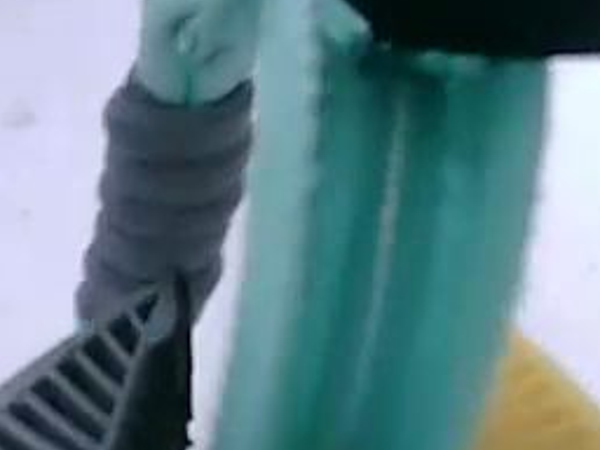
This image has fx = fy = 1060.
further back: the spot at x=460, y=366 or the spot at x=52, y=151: spot at x=52, y=151
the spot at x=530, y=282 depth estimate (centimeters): 38.6
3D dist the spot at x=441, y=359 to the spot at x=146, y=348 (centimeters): 3.5
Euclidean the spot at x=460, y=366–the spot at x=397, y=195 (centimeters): 2.2
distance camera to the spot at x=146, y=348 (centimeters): 12.7
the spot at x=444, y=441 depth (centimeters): 12.7
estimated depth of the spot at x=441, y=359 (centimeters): 12.8
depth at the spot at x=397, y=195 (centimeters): 12.1
